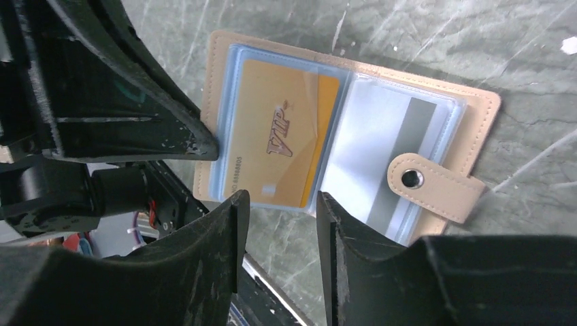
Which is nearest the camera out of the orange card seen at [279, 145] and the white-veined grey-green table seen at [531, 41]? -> the white-veined grey-green table
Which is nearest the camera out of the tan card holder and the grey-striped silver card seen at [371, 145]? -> the tan card holder
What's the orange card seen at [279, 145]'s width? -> 5.6 cm
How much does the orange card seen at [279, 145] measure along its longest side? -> 8.5 cm
